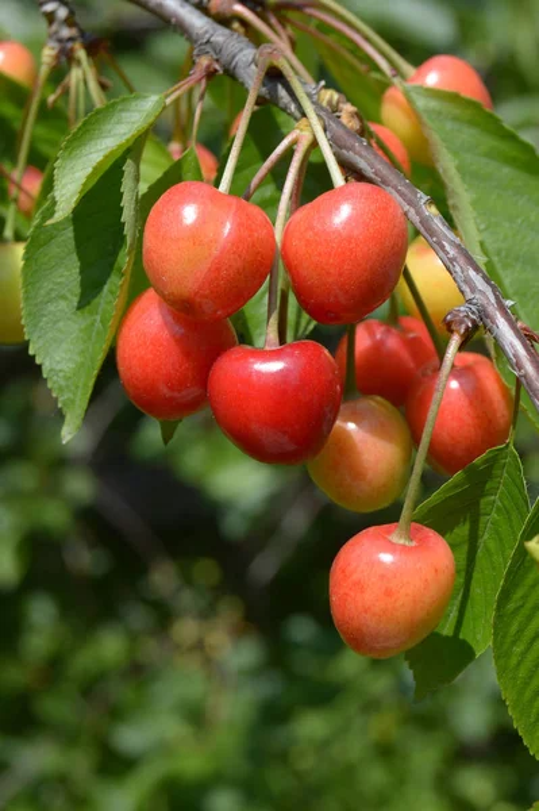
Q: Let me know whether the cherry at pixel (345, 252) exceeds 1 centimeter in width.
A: yep
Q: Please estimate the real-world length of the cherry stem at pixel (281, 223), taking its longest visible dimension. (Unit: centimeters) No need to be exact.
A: around 4 centimeters
